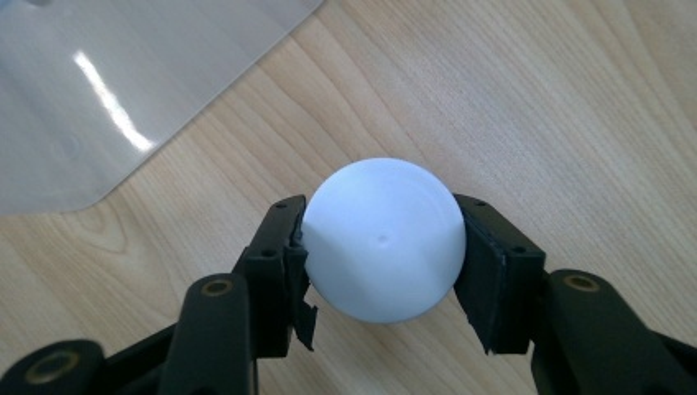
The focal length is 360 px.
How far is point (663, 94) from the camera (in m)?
0.151
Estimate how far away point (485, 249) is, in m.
0.078
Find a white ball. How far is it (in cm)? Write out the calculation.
Location: (383, 223)
Edges: (383, 158), (383, 321)
Apparent size = 321 - 158 = 163 px
True size ≈ 4.0 cm
Depth = focal length × true size / apparent size = 360 × 4.0 / 163 = 8.8 cm
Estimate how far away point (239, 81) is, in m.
0.154
